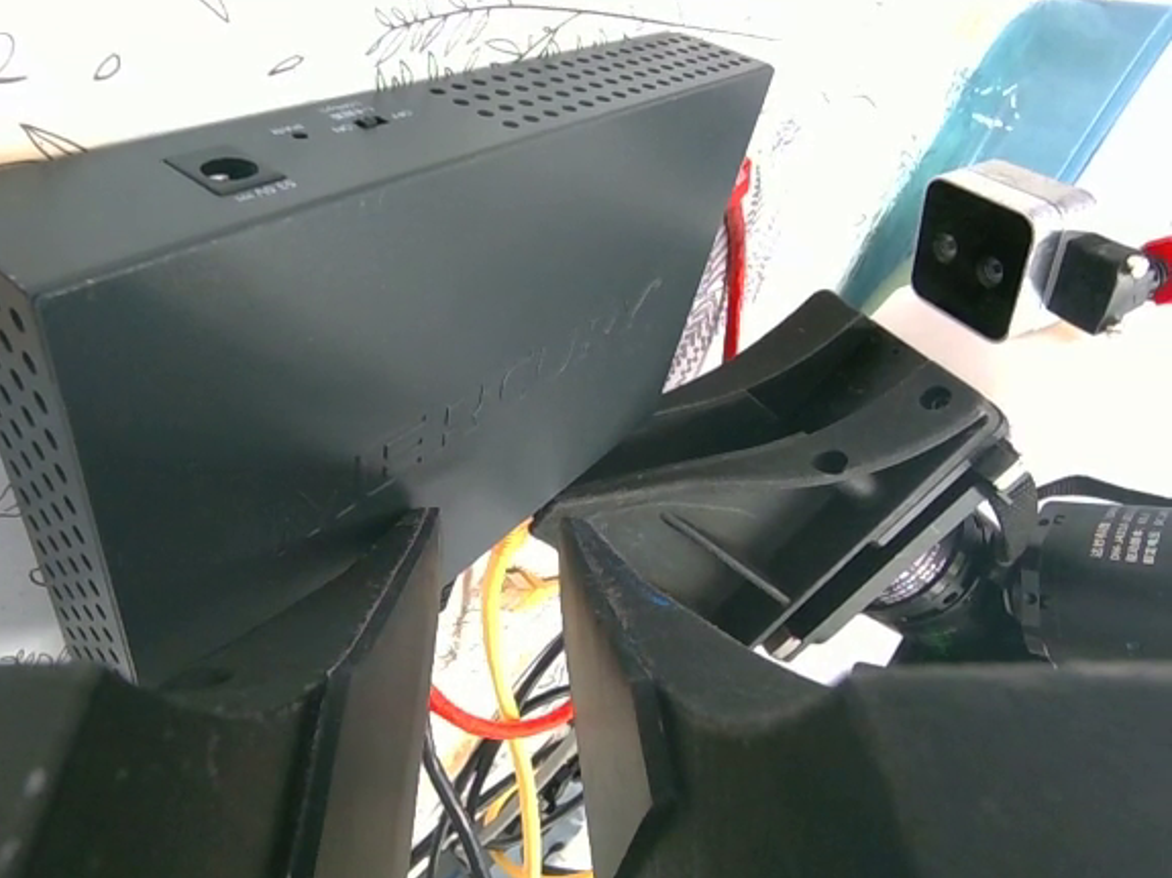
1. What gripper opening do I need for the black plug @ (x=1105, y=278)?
Approx. 2.4 cm
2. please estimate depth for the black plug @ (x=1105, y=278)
Approx. 20.8 cm
